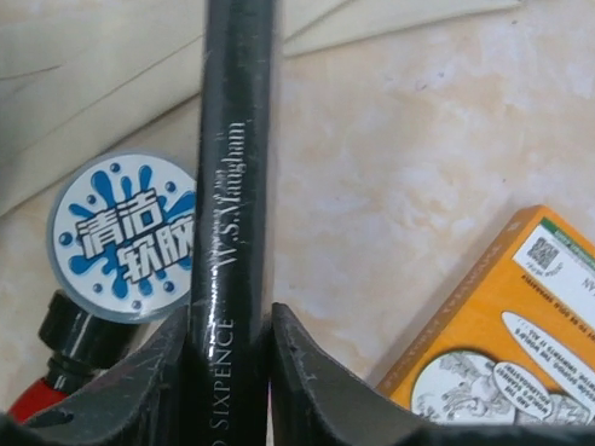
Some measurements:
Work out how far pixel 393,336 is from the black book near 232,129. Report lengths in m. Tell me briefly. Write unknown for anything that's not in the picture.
Approximately 0.181 m.

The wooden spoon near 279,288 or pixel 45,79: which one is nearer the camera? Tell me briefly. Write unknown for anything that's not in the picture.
unknown

